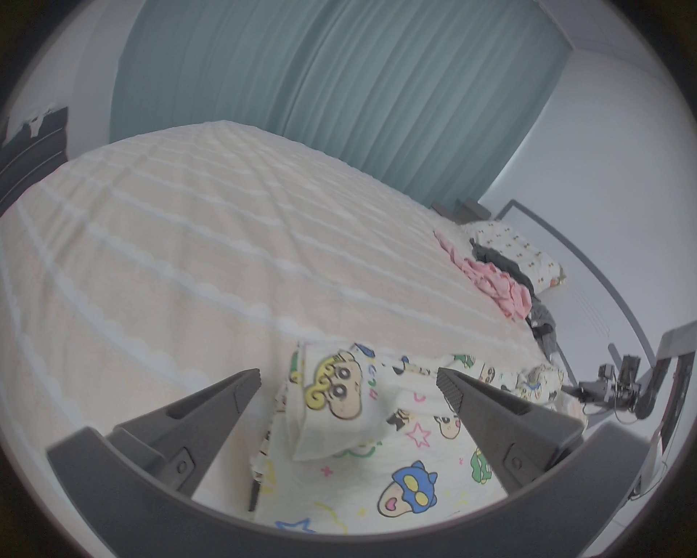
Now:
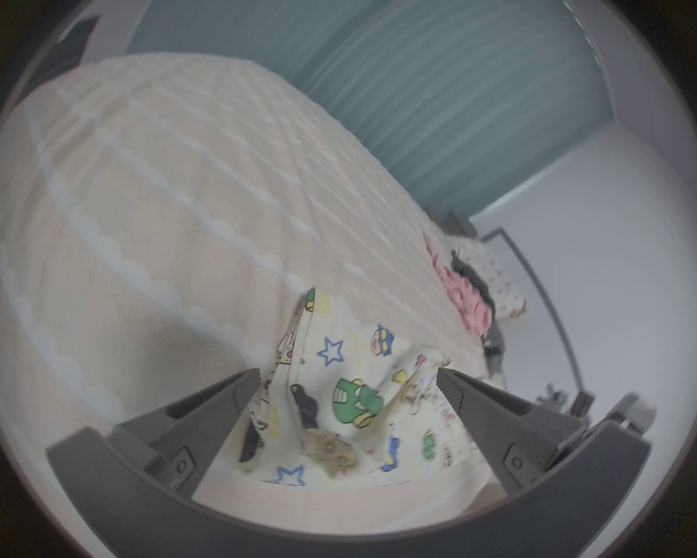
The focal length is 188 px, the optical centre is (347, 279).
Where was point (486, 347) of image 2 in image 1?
[534, 328]
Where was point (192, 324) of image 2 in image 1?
[189, 385]
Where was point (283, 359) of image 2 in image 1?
[280, 407]
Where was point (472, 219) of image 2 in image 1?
[480, 201]
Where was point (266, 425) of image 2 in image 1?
[263, 478]
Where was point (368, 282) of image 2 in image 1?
[374, 302]
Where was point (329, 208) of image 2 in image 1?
[319, 238]
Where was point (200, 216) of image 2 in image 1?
[186, 284]
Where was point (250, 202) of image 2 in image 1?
[232, 257]
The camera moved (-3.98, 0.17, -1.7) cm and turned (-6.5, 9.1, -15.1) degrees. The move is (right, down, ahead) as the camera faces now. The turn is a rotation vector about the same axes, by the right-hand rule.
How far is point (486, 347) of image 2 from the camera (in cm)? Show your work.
Same point in image 1: (534, 328)
Lens distortion: too large to triangulate
Depth by eye ≈ 71.4 cm
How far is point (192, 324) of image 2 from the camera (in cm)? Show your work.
Same point in image 1: (189, 385)
Lens distortion: too large to triangulate
Depth by eye ≈ 10.1 cm
